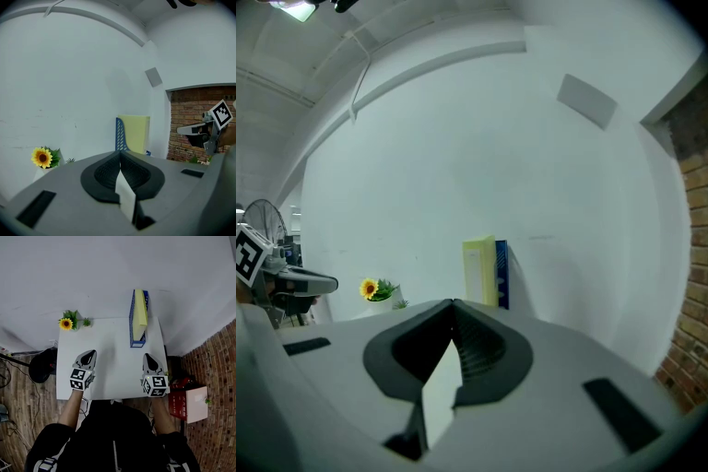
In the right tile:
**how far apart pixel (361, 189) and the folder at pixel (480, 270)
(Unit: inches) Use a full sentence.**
In the real scene, pixel (361, 189) and the folder at pixel (480, 270) are separated by 30.9 inches, point to point.

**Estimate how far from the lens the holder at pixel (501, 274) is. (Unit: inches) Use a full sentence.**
The holder at pixel (501, 274) sits 18.2 inches from the camera.

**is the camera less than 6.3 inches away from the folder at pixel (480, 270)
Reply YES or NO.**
NO

